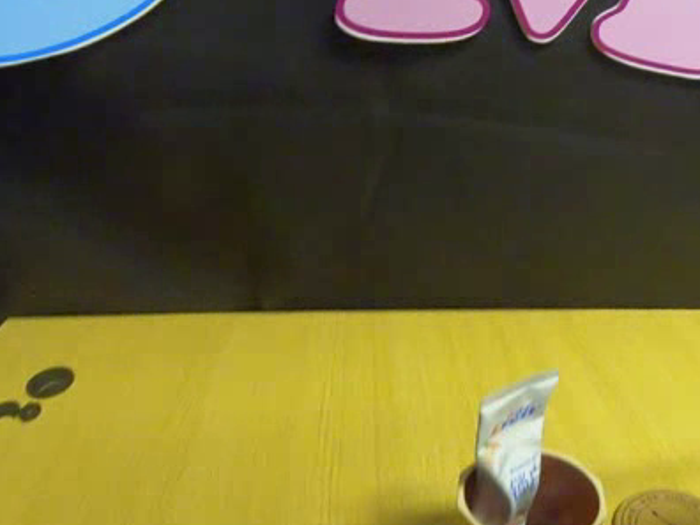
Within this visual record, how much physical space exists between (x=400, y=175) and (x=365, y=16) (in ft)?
0.527

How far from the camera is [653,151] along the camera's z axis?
46.4 centimetres

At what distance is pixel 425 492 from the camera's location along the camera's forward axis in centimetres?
35.8

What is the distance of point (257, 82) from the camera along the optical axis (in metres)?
0.435

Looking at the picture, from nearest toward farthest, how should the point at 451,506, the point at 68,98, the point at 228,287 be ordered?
the point at 451,506 → the point at 68,98 → the point at 228,287

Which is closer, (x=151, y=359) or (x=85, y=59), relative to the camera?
(x=85, y=59)

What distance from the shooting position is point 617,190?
490mm

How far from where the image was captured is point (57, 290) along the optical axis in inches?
21.85

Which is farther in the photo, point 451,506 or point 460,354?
point 460,354

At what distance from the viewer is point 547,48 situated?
0.412m

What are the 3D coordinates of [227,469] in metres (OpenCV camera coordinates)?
(-0.097, 0.165, 0.384)

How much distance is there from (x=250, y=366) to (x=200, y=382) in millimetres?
50

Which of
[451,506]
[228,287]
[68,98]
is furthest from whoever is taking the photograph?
[228,287]

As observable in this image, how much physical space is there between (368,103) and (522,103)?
12.7 centimetres

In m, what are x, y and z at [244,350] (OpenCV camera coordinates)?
(-0.104, 0.093, 0.536)

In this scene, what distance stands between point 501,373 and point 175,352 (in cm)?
31.4

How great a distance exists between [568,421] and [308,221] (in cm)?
30.3

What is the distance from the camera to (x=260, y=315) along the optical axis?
1.945ft

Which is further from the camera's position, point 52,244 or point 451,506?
point 52,244

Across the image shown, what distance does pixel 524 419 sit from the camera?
23.8cm

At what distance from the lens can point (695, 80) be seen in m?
0.418

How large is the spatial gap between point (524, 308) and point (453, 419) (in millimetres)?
208

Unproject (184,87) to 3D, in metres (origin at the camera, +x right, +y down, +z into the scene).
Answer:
(-0.144, -0.166, 0.442)
